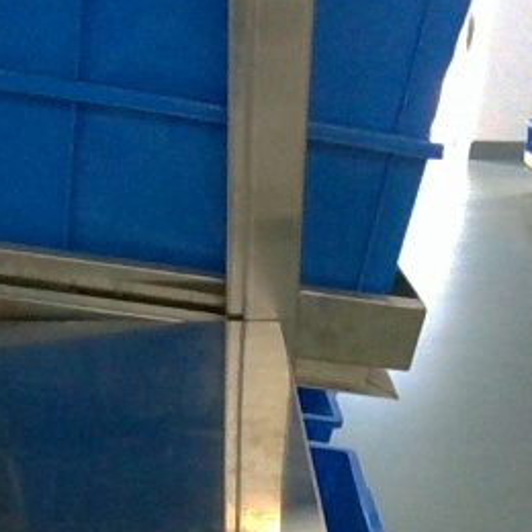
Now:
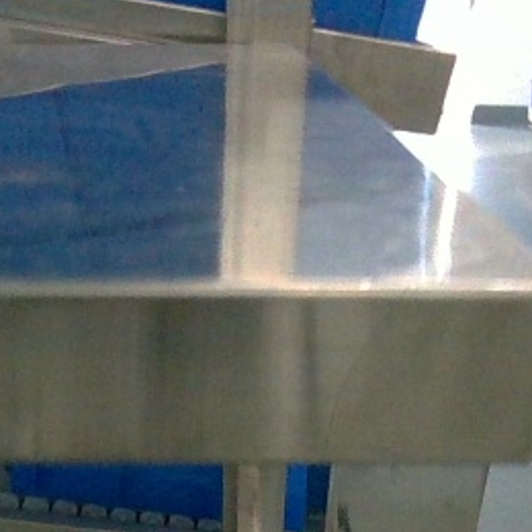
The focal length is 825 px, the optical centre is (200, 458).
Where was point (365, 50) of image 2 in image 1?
[345, 307]
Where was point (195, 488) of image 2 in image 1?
out of view
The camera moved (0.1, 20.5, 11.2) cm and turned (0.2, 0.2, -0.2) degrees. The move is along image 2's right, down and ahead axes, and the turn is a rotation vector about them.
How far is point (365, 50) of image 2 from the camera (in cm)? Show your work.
Match in image 1: (345, 307)
Lens distortion: too large to triangulate
Depth by eye ≈ 70.5 cm
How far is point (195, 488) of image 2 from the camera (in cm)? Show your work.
Match in image 1: out of view, so can't triangulate
Depth by eye ≈ 100.7 cm
